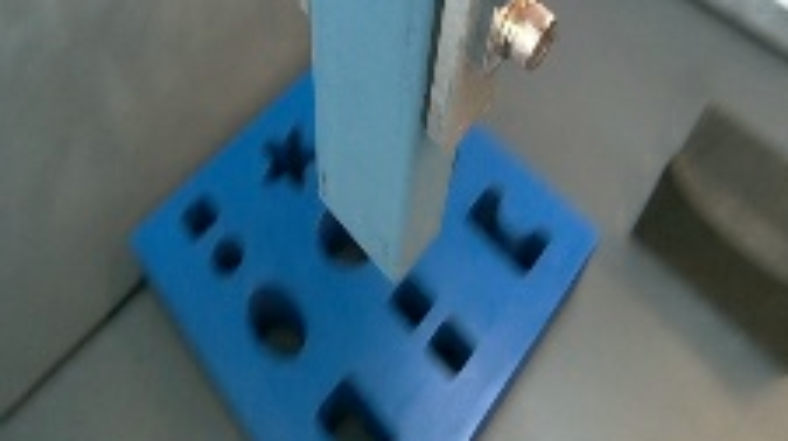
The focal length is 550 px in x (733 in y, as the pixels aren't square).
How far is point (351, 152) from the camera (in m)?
0.175
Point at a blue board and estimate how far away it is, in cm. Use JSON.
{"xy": [358, 393], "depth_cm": 32.5}
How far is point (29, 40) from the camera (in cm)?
36.7
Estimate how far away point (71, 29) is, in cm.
38.0
